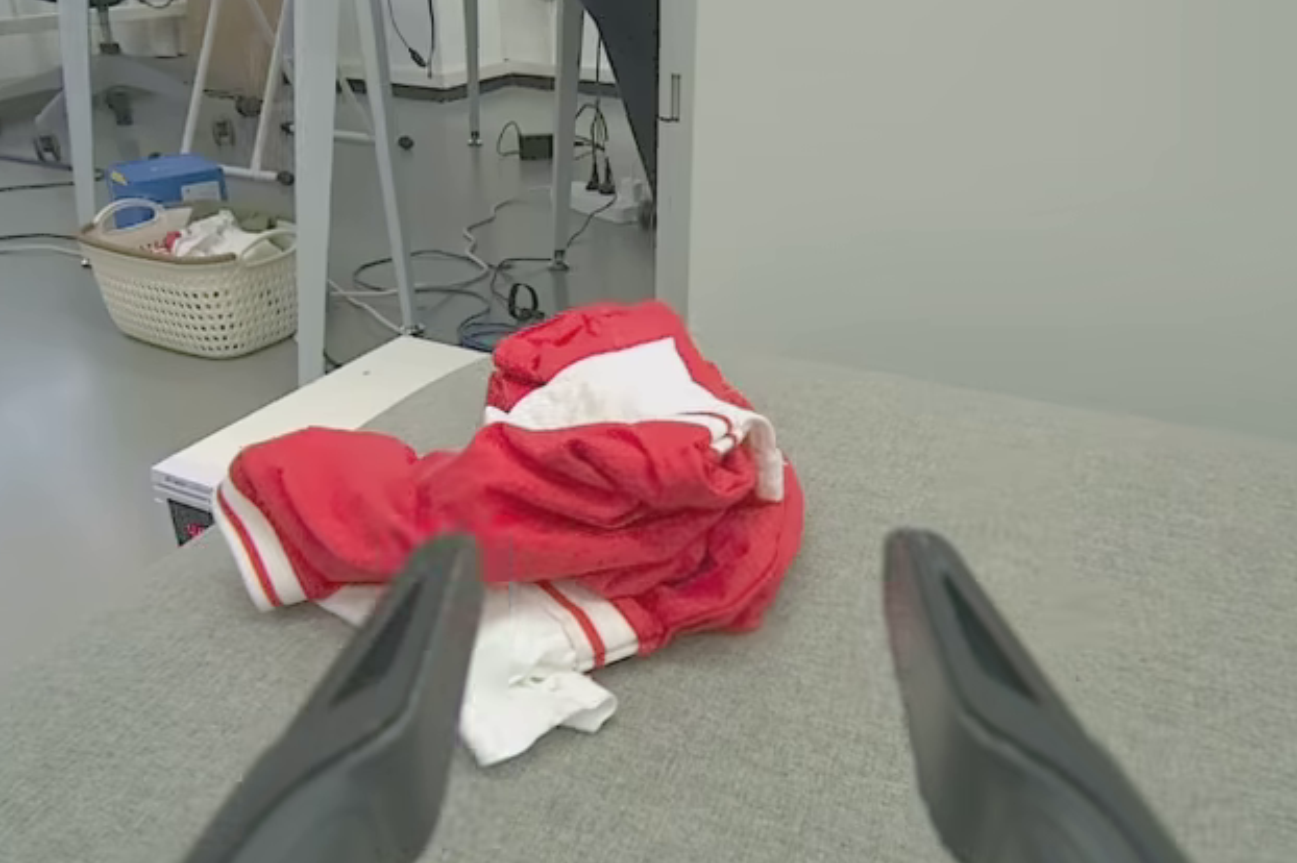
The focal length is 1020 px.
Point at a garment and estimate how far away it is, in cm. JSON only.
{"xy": [541, 503], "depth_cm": 28.9}
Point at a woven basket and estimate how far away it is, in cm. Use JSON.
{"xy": [194, 280], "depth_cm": 135.1}
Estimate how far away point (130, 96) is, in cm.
264.8
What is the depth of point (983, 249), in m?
0.71
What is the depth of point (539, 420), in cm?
39.1
